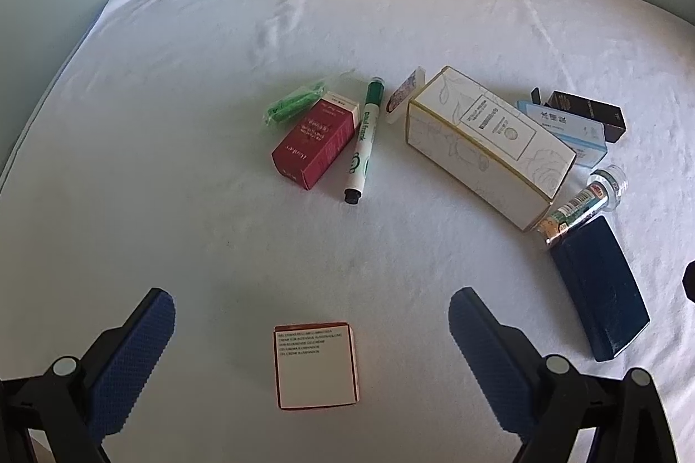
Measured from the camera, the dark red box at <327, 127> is 10.2 in away.
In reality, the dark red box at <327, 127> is 1.6 in wide.
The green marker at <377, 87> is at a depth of 11.4 in.
